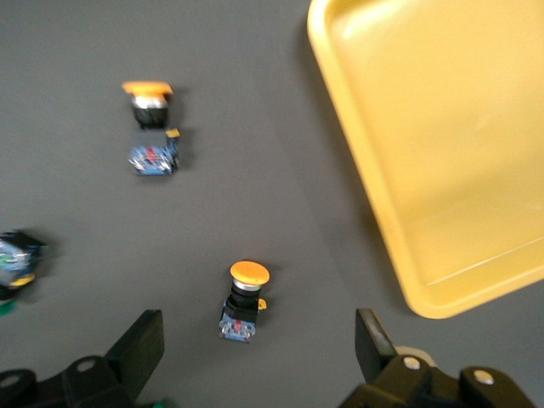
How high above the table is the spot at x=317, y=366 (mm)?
It's 0 millimetres up.
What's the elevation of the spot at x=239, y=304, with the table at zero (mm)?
Its height is 22 millimetres.
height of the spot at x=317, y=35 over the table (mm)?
Its height is 35 millimetres.
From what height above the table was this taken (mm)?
The camera is at 321 millimetres.
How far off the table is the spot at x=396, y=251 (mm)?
It's 31 millimetres up.
